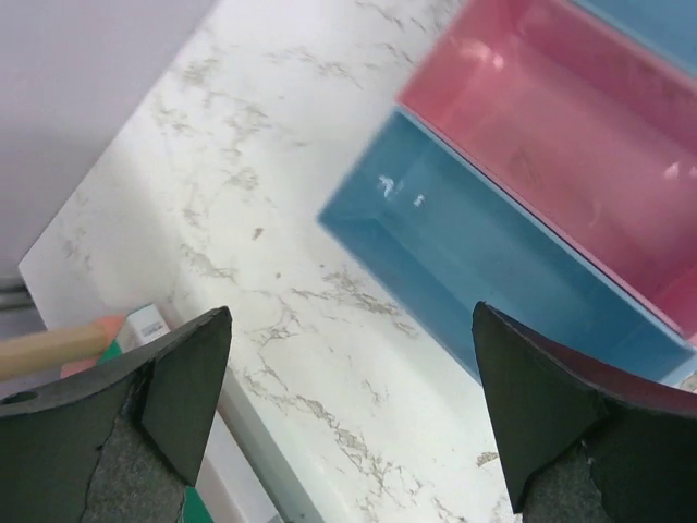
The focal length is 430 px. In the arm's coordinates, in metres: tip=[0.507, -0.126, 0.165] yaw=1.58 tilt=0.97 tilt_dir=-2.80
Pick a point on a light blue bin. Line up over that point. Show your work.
Light blue bin: pixel (429, 226)
Where the gripper would land: (443, 294)
Error right in the picture ≈ -0.011 m
Error up in the picture ≈ 0.044 m
Picture right, in the arm's axes = (cos(yaw), sin(yaw)) = (cos(1.58), sin(1.58)) = (-0.009, 1.000)
Picture up, in the arm's axes = (-sin(yaw), cos(yaw)) = (-1.000, -0.009)
Move = error right × picture right + error up × picture up = -0.011 × (-0.009, 1.000) + 0.044 × (-1.000, -0.009) = (-0.044, -0.011) m
Target = tip + move = (0.507, -0.126) + (-0.044, -0.011) = (0.463, -0.137) m
Distance to move = √((-0.044)² + (-0.011)²) = 0.045 m
Lined up before the move (within 0.02 m)? 0.045 ≥ 0.02, so no
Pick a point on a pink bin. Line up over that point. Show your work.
Pink bin: pixel (567, 113)
Where the gripper would land: (443, 294)
Error right in the picture ≈ 0.072 m
Error up in the picture ≈ 0.103 m
Picture right, in the arm's axes = (cos(yaw), sin(yaw)) = (cos(1.58), sin(1.58)) = (-0.009, 1.000)
Picture up, in the arm's axes = (-sin(yaw), cos(yaw)) = (-1.000, -0.009)
Move = error right × picture right + error up × picture up = 0.072 × (-0.009, 1.000) + 0.103 × (-1.000, -0.009) = (-0.104, 0.071) m
Target = tip + move = (0.507, -0.126) + (-0.104, 0.071) = (0.403, -0.055) m
Distance to move = √((-0.104)² + 0.071²) = 0.126 m
Lined up before the move (within 0.02 m)? 0.126 ≥ 0.02, so no
